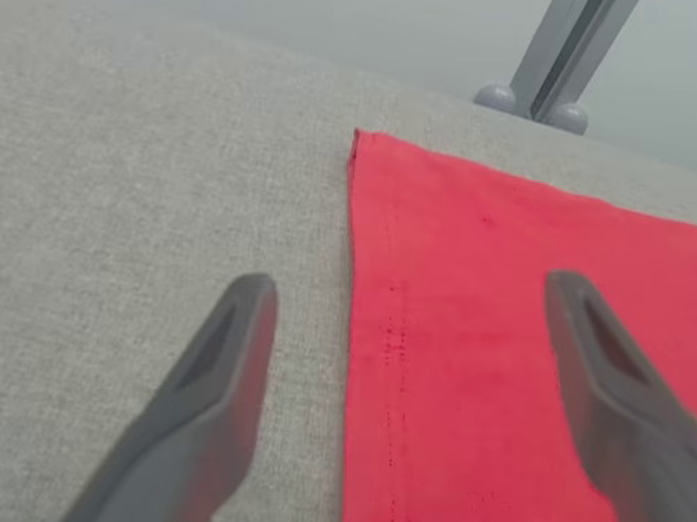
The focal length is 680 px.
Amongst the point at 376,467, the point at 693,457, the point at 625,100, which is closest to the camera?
the point at 693,457

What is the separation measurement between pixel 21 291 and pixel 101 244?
2.7 cm

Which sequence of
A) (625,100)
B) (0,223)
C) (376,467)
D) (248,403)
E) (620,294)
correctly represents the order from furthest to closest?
(625,100)
(620,294)
(0,223)
(376,467)
(248,403)

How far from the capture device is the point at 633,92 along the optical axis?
2.095 ft

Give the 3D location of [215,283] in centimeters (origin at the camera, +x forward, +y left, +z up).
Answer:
(21.5, 4.0, -0.7)

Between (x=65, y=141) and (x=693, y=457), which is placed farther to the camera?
(x=65, y=141)

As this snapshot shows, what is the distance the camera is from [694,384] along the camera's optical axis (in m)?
0.24

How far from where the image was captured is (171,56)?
307 millimetres

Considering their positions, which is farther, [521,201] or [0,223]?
[521,201]

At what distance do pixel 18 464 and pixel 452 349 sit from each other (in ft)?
0.39

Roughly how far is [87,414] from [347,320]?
7.7 cm

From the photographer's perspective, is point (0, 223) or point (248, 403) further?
point (0, 223)

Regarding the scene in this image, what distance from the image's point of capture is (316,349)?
208 mm

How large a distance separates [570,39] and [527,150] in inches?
13.18

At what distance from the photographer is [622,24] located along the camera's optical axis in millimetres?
589

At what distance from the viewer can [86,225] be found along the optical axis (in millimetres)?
220

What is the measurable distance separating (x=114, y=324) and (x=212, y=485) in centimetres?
12.5

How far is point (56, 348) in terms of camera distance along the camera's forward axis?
19.0cm

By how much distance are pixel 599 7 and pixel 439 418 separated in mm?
509

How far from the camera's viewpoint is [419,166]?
277 mm

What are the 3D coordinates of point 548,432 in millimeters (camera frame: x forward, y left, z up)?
(204, -60, -51)

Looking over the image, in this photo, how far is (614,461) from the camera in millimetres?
78

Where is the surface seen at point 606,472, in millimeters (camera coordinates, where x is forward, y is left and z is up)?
(80, -30, -25)
